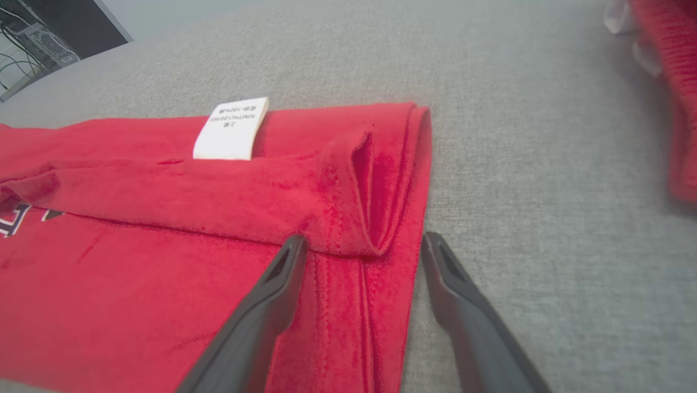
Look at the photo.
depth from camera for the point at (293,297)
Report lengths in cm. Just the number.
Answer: 8.7
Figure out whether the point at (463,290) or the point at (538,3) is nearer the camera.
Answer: point at (463,290)
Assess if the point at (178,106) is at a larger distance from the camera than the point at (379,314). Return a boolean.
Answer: true
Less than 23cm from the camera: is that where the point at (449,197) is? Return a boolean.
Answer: true
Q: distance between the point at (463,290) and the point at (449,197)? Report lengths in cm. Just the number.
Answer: 3.8
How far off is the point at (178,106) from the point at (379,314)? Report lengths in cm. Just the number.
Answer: 20.5
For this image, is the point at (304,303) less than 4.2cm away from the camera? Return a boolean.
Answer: false
